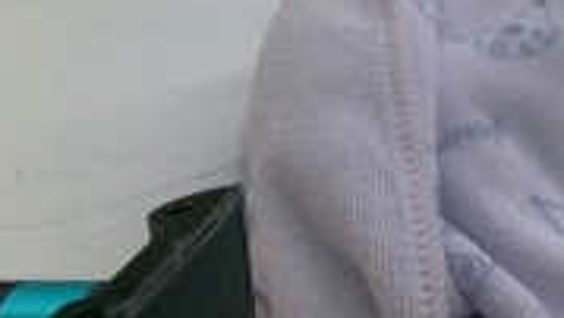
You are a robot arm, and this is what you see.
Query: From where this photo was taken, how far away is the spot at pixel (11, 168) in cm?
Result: ~24.1 cm
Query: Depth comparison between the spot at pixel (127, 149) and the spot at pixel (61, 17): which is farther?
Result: the spot at pixel (61, 17)
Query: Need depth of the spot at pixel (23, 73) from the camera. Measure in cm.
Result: ~28.9 cm
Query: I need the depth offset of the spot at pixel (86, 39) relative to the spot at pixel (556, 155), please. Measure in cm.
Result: ~15.7 cm
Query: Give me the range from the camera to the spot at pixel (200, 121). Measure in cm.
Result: ~26.6 cm
